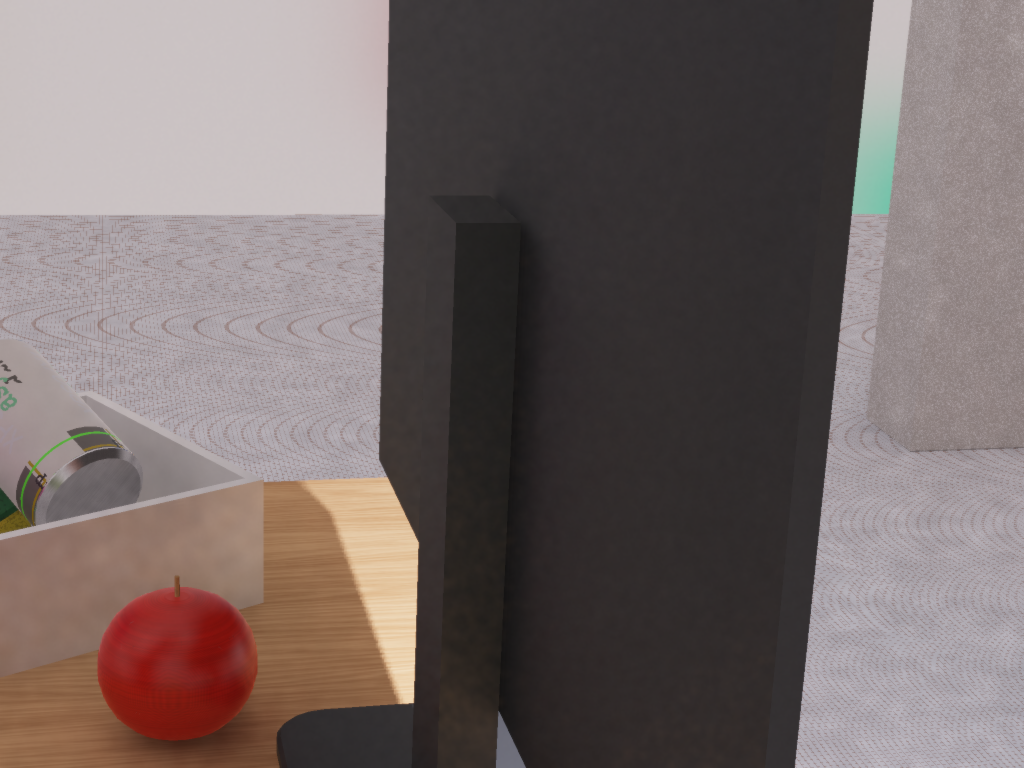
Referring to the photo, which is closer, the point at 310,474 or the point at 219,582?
the point at 219,582

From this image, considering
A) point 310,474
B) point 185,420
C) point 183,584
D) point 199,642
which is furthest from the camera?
point 185,420

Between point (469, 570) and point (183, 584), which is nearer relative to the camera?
point (469, 570)

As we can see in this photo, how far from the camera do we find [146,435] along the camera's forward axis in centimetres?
103.4

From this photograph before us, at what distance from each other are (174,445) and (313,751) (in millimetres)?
275

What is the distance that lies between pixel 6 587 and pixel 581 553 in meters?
0.401

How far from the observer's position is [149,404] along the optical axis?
3492 mm

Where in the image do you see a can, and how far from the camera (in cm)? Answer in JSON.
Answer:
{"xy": [57, 444], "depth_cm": 92.0}

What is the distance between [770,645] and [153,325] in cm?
378.0

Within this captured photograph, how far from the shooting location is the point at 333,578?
101.3 centimetres

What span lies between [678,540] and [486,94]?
0.281 metres

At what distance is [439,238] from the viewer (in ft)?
2.199

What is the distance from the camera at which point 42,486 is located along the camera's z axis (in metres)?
0.910

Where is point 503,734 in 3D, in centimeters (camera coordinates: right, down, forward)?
(-0.4, 16.8, 81.9)

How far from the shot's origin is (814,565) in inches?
16.07

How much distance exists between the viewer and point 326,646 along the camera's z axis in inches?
36.41

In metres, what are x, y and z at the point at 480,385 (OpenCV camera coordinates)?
(-0.012, 0.001, 0.659)

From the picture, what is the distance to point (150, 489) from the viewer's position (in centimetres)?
104.1
